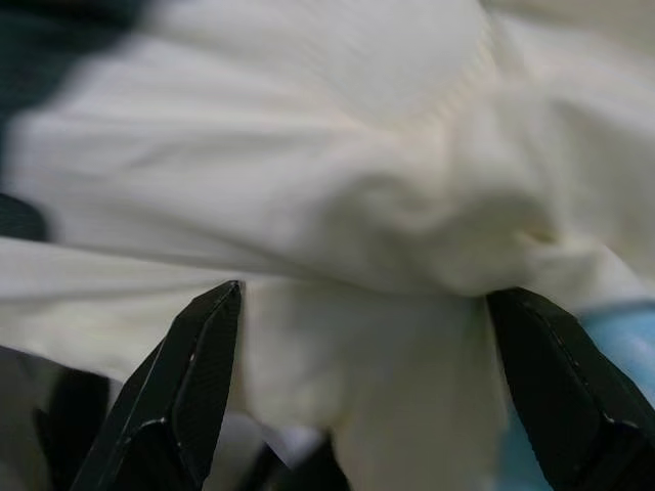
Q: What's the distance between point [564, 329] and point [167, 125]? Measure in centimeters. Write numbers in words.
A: Ten centimetres
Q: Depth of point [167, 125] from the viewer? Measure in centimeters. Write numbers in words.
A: Ten centimetres
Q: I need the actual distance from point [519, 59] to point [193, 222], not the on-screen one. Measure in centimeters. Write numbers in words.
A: Nine centimetres
